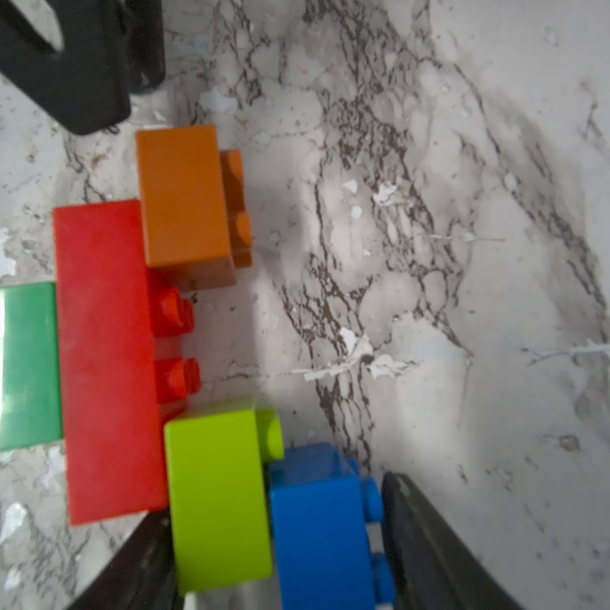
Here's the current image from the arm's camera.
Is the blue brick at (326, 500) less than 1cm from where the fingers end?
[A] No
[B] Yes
A

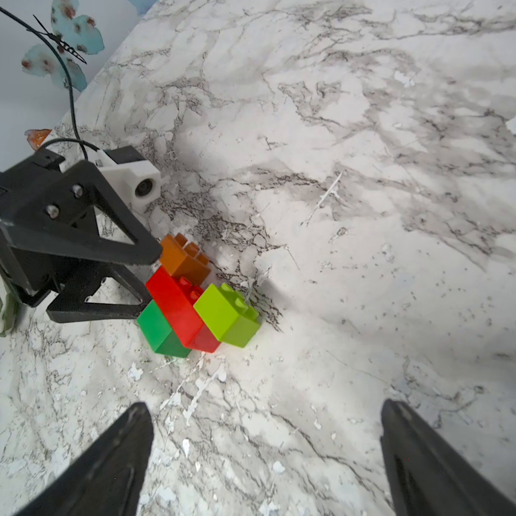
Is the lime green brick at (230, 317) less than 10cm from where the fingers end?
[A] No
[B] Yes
B

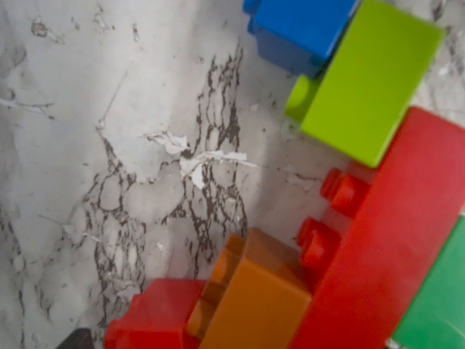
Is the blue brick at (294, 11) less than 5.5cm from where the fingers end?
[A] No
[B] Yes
A

